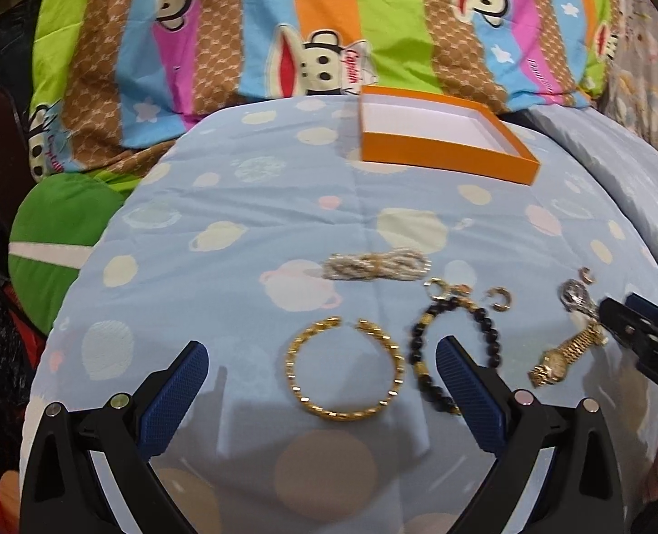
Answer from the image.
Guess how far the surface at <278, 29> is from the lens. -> 37.2 cm
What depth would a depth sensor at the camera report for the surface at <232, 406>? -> 12.3 cm
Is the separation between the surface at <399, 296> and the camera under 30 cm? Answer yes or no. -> yes
